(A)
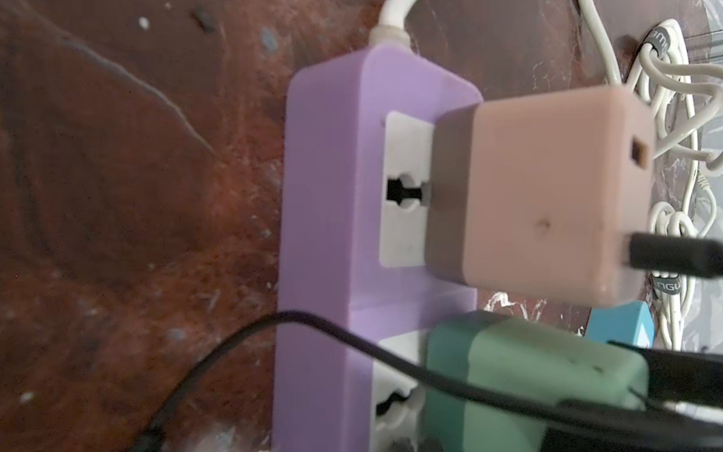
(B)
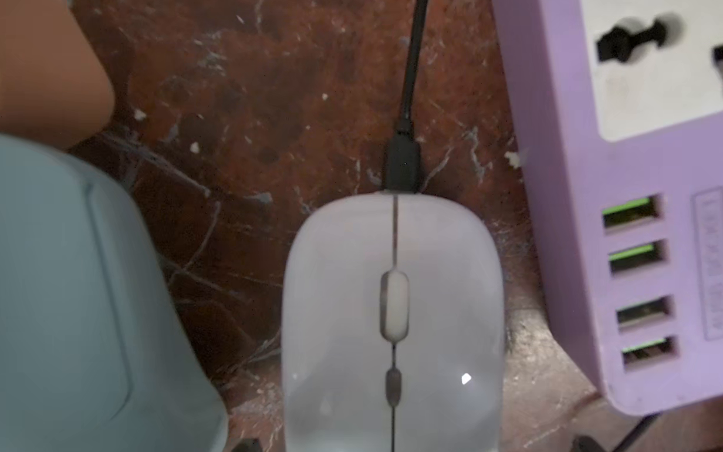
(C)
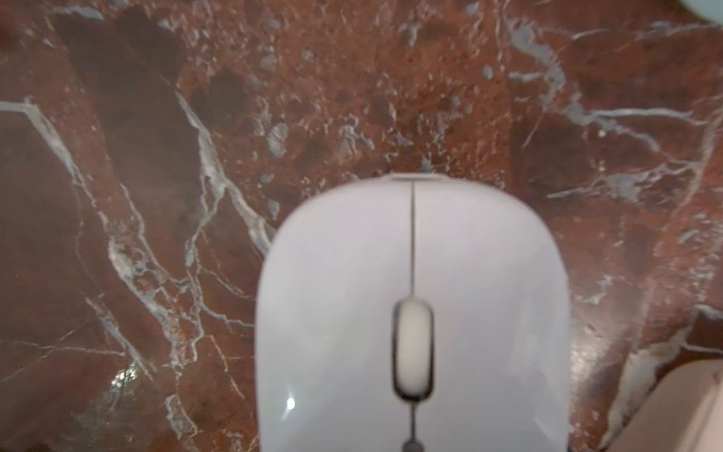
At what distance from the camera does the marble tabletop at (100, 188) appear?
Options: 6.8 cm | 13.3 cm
13.3 cm
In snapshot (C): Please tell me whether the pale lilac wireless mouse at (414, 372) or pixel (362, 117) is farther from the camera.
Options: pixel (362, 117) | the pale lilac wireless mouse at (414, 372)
pixel (362, 117)
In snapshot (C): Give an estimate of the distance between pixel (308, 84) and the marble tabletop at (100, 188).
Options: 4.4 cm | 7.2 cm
7.2 cm
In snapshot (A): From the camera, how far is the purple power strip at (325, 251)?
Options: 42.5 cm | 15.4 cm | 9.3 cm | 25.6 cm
9.3 cm
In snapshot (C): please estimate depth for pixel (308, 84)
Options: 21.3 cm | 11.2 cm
11.2 cm
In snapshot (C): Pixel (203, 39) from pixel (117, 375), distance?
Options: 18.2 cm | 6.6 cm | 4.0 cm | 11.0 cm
11.0 cm
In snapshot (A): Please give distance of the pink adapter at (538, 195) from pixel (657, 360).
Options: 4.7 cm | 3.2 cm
4.7 cm
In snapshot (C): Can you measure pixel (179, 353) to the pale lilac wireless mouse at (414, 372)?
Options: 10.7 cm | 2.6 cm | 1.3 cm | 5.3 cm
10.7 cm
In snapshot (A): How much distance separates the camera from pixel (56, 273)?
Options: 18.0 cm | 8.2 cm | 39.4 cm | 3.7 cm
8.2 cm
